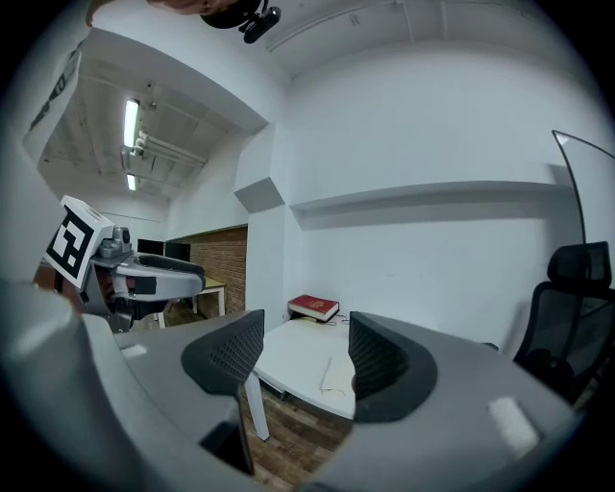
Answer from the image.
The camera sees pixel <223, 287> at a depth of 61in.
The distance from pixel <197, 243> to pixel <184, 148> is 77in.
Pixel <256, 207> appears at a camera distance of 40in.
